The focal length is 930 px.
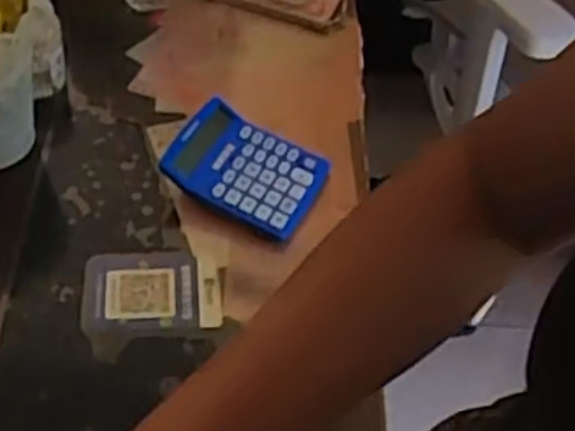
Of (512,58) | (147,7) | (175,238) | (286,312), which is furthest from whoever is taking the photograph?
(512,58)

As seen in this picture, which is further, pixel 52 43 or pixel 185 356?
pixel 52 43

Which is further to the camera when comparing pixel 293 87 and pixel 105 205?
pixel 293 87

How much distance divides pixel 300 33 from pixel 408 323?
0.733 metres

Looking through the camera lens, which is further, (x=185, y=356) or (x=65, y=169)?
(x=65, y=169)

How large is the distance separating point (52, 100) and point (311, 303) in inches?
27.68

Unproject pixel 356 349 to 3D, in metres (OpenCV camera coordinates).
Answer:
(0.031, 0.059, 0.418)

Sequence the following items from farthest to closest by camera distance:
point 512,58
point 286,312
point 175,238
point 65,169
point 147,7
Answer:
point 512,58 → point 147,7 → point 65,169 → point 175,238 → point 286,312

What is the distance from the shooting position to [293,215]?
91.0cm

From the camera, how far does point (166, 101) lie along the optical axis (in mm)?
1034

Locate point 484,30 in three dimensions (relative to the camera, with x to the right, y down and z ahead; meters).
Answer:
(0.285, -0.266, 1.343)

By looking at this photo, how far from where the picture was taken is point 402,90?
1.991 metres

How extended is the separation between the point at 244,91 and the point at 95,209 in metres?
0.231

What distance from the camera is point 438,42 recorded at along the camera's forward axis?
158.7 cm

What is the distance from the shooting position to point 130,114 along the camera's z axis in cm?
101.3

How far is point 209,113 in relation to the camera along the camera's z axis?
95.3 cm

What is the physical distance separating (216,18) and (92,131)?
0.763 feet

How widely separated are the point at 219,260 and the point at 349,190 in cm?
15.4

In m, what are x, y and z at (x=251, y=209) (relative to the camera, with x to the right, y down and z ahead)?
(-0.035, -0.006, 0.905)

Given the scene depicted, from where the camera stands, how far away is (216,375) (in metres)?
0.390

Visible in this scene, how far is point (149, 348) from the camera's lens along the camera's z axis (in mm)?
814

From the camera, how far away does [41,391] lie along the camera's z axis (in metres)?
0.771

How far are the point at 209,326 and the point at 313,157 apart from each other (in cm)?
22.2
